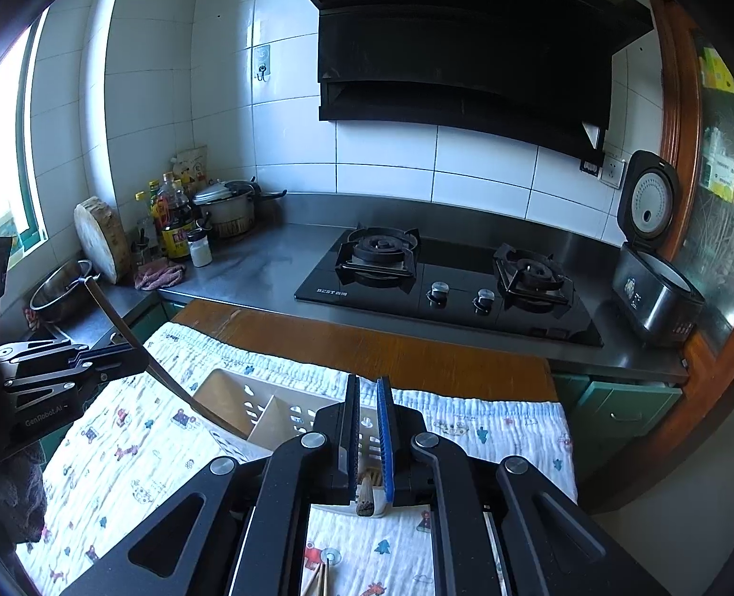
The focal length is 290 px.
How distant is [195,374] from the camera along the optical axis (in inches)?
16.76

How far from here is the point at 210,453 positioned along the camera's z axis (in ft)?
1.01

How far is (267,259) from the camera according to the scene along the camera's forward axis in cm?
80.7

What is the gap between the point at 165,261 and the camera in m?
0.74

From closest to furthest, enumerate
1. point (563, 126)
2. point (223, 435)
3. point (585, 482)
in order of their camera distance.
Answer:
point (223, 435) → point (563, 126) → point (585, 482)

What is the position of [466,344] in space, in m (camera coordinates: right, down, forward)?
(0.192, 0.089, 0.537)

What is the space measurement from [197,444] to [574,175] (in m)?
1.17

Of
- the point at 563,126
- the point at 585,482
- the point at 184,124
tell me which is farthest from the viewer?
the point at 184,124

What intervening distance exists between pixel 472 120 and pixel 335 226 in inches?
23.10

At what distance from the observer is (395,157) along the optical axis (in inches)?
34.03

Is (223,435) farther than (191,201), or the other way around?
(191,201)

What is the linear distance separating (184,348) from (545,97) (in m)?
1.08

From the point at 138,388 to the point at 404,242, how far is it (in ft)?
2.34

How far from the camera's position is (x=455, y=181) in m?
0.86

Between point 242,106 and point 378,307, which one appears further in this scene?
point 242,106

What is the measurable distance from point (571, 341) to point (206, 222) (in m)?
1.00

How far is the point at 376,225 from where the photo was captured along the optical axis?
3.218ft

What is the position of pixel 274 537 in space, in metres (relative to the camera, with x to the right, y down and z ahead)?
(-0.018, 0.046, 0.040)

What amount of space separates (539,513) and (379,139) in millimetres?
975

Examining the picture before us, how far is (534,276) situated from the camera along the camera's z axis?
0.66 meters

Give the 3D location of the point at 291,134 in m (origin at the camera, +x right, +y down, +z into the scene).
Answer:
(-0.263, -0.578, 0.887)

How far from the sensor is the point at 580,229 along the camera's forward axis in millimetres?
805

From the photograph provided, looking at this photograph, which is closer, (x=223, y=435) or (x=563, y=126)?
(x=223, y=435)
